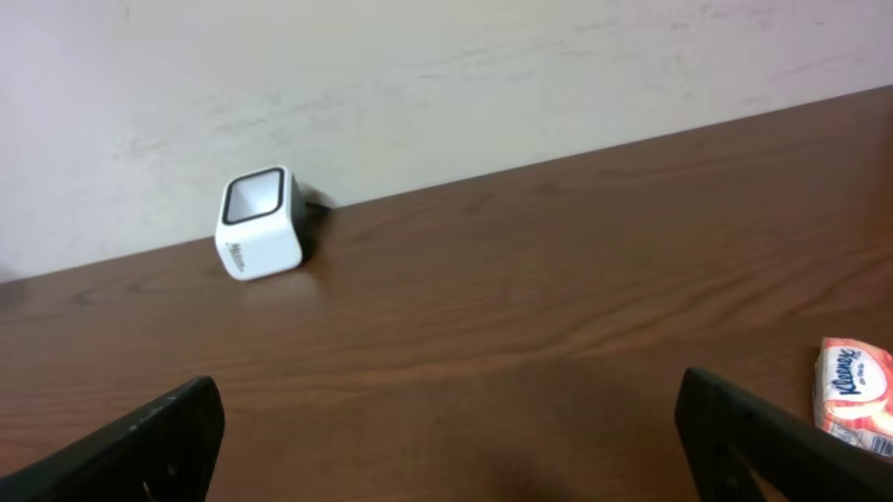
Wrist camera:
[request] Forward distance along the gripper's pointing direction, fingertips to the small white scanner? In centimetres, please.
[reply] Approx. 36.7cm.
[request] Forward distance along the gripper's pointing direction, fingertips to the crinkled packet? In centimetres, please.
[reply] Approx. 11.1cm.
[request] Sideways adjustment for the small white scanner? In centimetres, please.
[reply] 19.6cm to the left.
[request] What's the sideways correction so the jaws line up with the crinkled packet? In centimetres, please.
[reply] 20.7cm to the right.
